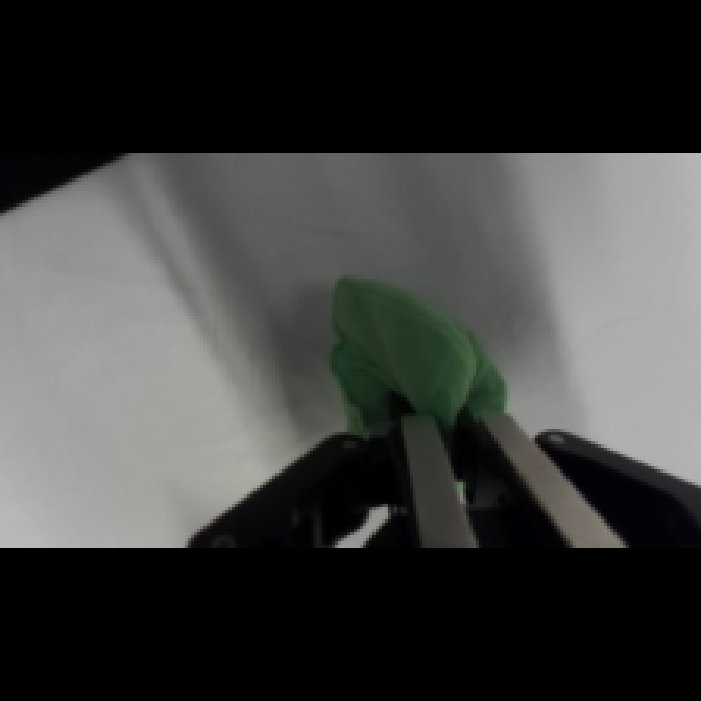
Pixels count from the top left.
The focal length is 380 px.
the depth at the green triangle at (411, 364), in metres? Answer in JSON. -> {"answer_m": 0.125}
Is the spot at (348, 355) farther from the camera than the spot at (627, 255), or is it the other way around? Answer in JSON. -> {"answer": "spot at (627, 255)"}
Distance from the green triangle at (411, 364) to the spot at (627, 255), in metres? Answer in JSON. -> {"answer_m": 0.119}
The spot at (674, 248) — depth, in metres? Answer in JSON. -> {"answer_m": 0.166}
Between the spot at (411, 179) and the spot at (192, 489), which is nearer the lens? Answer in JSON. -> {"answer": "spot at (411, 179)"}
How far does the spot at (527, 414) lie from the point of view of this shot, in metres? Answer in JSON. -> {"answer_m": 0.182}
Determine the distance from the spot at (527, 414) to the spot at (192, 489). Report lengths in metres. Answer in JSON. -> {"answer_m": 0.168}
